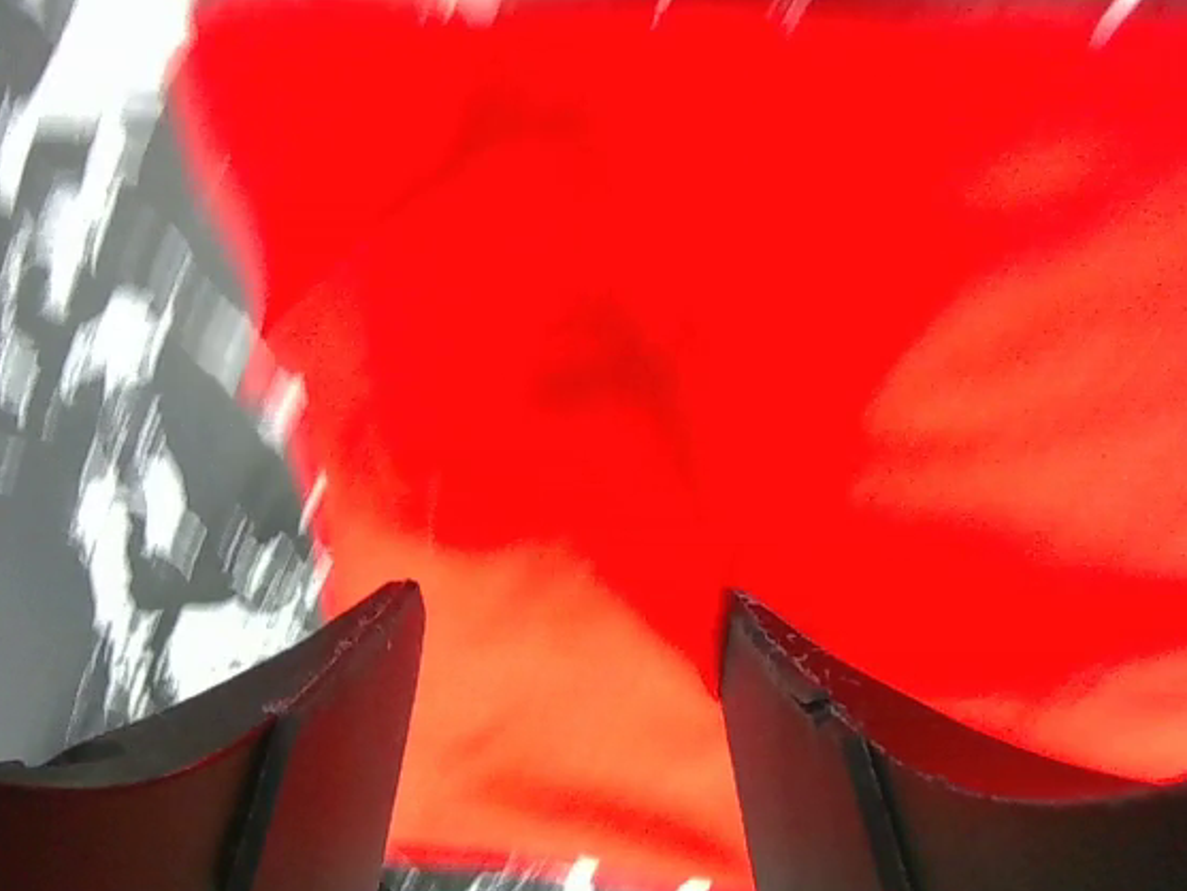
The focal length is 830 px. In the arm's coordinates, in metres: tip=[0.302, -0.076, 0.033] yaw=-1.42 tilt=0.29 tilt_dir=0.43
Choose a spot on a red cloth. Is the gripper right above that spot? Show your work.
Red cloth: pixel (851, 320)
Spot straight below the gripper: (576, 534)
Offset right in the picture ≈ 0.046 m
Offset up in the picture ≈ 0.048 m
Picture right, in the arm's axes = (cos(yaw), sin(yaw)) = (cos(-1.42), sin(-1.42)) = (0.150, -0.989)
Picture up, in the arm's axes = (-sin(yaw), cos(yaw)) = (0.989, 0.150)
Move = offset right × picture right + offset up × picture up = 0.046 × (0.150, -0.989) + 0.048 × (0.989, 0.150) = (0.054, -0.038) m
New position = tip + move = (0.302, -0.076) + (0.054, -0.038) = (0.356, -0.114) m
Distance to move = √(0.054² + (-0.038)²) = 0.066 m
Lined up (within 0.02 m)? 0.066 ≥ 0.02, so no
